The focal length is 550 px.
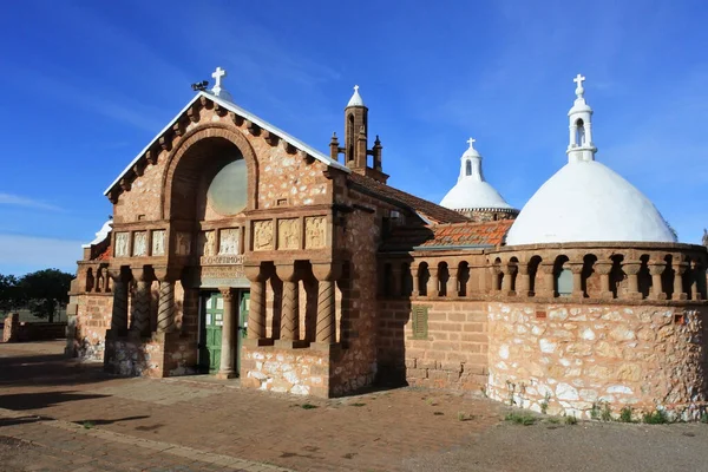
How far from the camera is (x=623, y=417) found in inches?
371

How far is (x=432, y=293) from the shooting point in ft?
42.0

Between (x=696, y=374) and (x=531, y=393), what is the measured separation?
113 inches

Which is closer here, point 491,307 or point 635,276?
point 635,276

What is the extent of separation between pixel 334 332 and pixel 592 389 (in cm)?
525

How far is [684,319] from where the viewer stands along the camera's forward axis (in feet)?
31.9

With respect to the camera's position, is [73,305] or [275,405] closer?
[275,405]

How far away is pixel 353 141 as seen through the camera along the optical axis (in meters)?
25.9

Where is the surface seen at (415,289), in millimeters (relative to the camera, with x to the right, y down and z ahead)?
(1477, 1280, 13062)

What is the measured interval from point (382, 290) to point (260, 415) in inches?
189

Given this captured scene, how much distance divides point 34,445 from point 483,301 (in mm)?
8677

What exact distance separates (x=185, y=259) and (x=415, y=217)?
21.2 ft

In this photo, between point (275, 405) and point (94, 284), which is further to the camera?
point (94, 284)

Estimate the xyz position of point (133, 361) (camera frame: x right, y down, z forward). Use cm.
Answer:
(-596, 341, 1484)

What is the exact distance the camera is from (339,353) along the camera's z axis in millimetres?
11891

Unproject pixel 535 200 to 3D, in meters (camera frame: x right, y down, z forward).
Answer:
(3.84, -0.76, 11.62)

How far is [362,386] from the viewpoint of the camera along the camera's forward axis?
1274cm

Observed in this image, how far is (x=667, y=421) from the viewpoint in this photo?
938cm

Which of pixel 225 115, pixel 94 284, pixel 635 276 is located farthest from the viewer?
pixel 94 284

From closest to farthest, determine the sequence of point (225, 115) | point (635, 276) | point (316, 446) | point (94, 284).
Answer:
1. point (316, 446)
2. point (635, 276)
3. point (225, 115)
4. point (94, 284)

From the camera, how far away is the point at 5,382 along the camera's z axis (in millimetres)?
13617

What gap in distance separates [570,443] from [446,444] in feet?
6.15

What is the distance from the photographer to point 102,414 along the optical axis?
992 centimetres
